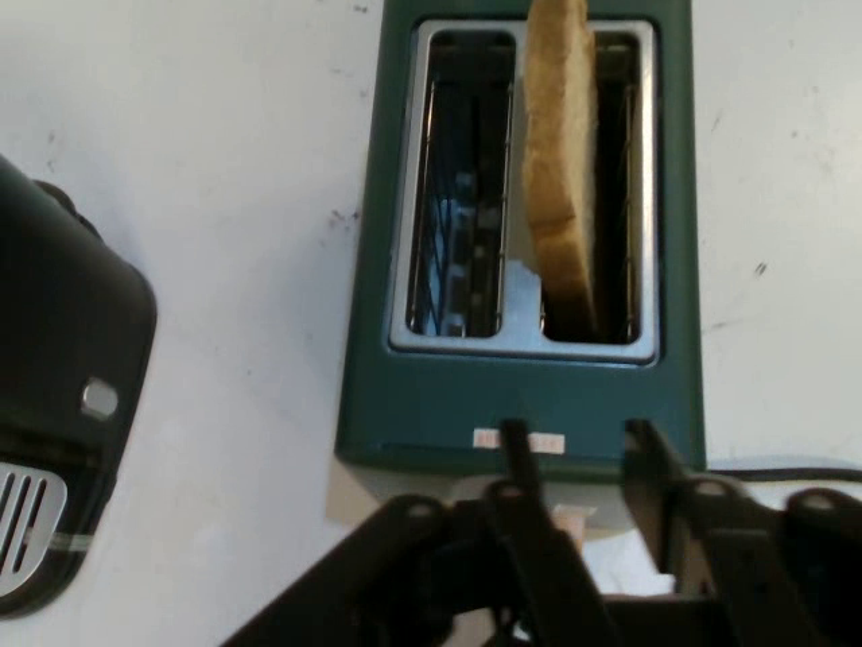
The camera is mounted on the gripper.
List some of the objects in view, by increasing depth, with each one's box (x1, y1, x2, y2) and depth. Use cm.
1. bread slice: [523, 0, 598, 341], 25.8 cm
2. green toaster: [335, 0, 704, 481], 28.8 cm

